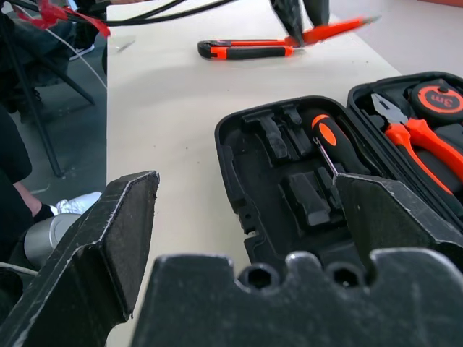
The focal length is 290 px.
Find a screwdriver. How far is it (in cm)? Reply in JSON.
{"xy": [340, 148], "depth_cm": 26.5}
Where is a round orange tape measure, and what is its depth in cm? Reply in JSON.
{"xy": [436, 101], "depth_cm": 29.6}
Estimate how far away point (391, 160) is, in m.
0.252
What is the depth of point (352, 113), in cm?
29.3
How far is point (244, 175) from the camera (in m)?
0.271
